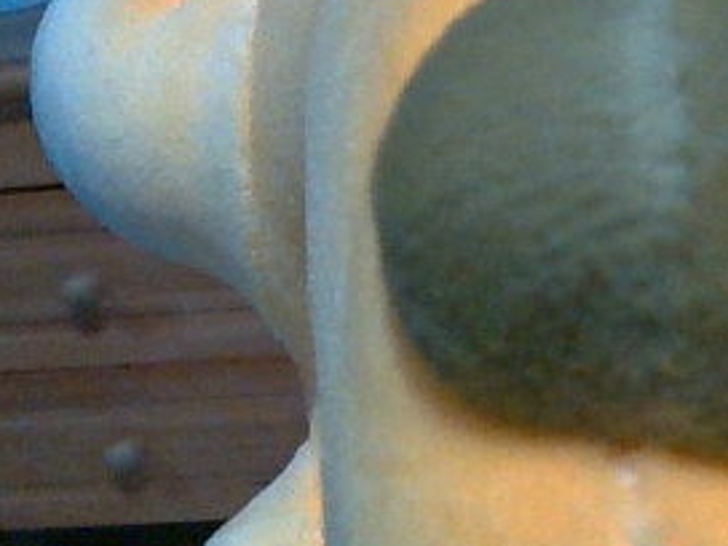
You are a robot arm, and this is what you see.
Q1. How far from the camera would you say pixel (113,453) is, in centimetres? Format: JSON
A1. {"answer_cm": 96.1}

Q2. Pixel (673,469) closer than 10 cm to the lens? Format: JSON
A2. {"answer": true}

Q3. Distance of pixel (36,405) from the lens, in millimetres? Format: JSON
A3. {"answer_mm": 959}

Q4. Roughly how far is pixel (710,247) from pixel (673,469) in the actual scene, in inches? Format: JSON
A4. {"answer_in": 0.6}

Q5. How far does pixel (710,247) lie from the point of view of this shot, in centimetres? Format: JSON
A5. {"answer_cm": 7.0}

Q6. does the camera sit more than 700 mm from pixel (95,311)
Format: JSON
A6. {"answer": true}

